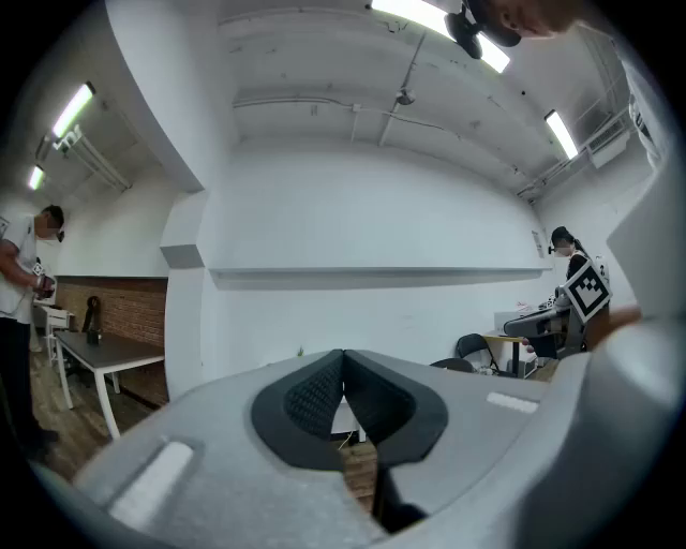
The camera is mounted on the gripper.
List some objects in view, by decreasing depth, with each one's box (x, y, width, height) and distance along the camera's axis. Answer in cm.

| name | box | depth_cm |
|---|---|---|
| black object | [456, 333, 45, 39] | 133.4 |
| black object | [430, 358, 45, 15] | 107.0 |

